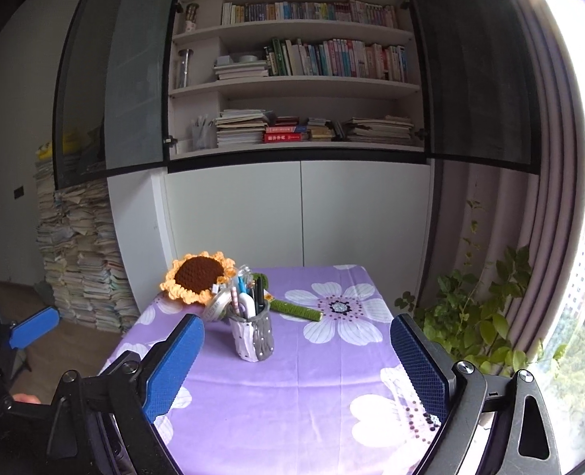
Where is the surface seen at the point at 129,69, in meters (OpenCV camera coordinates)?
(-0.670, -0.697, 0.664)

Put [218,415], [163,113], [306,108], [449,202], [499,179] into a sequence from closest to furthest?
[218,415] → [499,179] → [163,113] → [449,202] → [306,108]

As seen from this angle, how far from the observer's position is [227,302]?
1.664 feet

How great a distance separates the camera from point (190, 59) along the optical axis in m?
0.765

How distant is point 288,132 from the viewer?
0.840m

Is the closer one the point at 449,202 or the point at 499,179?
the point at 499,179

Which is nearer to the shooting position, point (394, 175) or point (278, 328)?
point (278, 328)

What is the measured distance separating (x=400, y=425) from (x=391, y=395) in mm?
58

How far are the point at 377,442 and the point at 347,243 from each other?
0.781 meters

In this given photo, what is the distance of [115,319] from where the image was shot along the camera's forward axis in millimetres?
1092

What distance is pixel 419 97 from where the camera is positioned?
31.58 inches

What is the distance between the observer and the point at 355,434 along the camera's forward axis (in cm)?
24.4

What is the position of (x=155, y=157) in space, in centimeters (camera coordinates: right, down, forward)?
(-52.6, -31.0, 80.7)

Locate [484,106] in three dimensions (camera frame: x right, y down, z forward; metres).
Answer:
(0.593, -0.420, 0.511)

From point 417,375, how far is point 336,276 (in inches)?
24.20

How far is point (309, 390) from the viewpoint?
0.329m

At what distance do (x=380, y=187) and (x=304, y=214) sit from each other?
312 mm

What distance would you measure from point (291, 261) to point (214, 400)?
27.44 inches

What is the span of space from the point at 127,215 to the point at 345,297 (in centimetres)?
86.5

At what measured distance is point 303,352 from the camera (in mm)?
414

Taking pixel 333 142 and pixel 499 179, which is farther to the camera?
pixel 333 142

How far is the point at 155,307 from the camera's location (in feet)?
1.786

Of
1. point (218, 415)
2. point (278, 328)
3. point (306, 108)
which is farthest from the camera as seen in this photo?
point (306, 108)
